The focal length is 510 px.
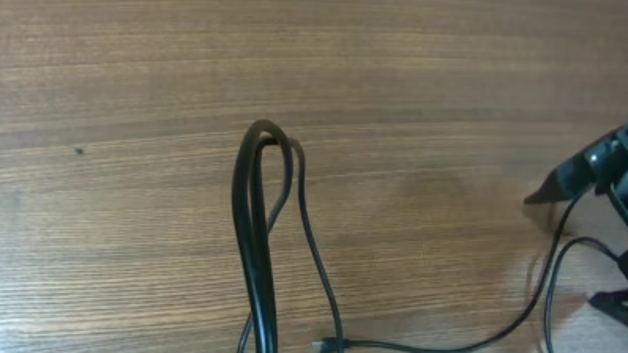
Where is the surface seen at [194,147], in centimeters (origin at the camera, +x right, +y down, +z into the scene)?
(-8.9, -2.2, 37.8)

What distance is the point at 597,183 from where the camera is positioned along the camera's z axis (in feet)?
1.067

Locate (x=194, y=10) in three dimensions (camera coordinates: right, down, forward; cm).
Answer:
(-10.1, -13.9, 42.8)

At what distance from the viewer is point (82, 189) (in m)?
0.344

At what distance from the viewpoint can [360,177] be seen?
0.403 meters

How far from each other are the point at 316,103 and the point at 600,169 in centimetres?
20.4

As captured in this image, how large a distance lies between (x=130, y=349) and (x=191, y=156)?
142 millimetres

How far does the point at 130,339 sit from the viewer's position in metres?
0.314

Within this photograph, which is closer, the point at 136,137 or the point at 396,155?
the point at 136,137

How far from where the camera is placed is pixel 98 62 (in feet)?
1.269

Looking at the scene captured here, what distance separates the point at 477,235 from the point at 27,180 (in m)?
0.334

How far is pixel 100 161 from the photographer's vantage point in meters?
0.356

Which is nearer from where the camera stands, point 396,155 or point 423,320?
point 423,320

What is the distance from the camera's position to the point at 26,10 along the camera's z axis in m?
0.390

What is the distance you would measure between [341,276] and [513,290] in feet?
0.445

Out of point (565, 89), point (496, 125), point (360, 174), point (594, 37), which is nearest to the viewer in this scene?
point (360, 174)

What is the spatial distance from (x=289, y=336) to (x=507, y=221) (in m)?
0.201

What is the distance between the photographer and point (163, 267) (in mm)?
338

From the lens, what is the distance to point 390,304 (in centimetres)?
36.7

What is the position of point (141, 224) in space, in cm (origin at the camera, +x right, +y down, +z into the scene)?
(-12.0, 3.3, 34.5)

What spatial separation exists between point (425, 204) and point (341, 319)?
0.116 meters

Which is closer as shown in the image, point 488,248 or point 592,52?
point 488,248

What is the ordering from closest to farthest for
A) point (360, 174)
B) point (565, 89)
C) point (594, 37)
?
point (360, 174)
point (565, 89)
point (594, 37)
